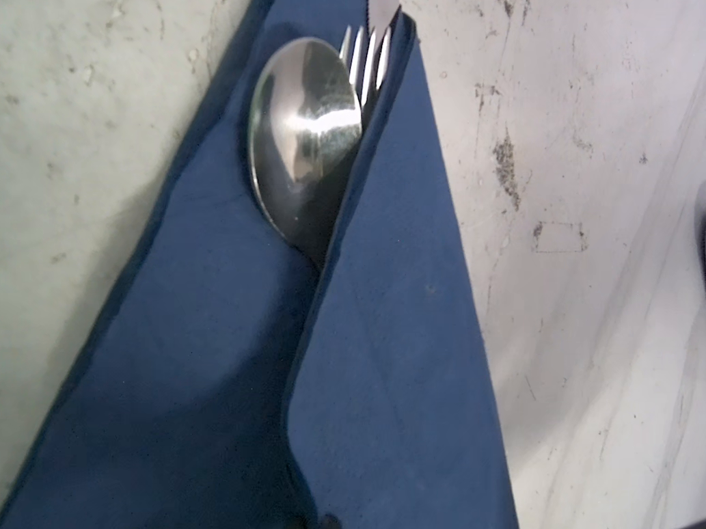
**select left or right: which way must the napkin located at <211, 448> move to be horizontally centred in the image?
[A] right
[B] left**
A

**How far should the spoon located at <307, 121> move left/right, up/down and forward/back, in the camera's frame, to reach where the napkin located at <211, 448> is?
[A] 2.1 cm left, then 7.1 cm down, then 0.8 cm back
[B] 2.1 cm left, then 7.1 cm up, then 0.8 cm back
[C] 2.1 cm right, then 7.1 cm down, then 0.8 cm back
[D] 2.1 cm right, then 7.1 cm up, then 0.8 cm back**
A

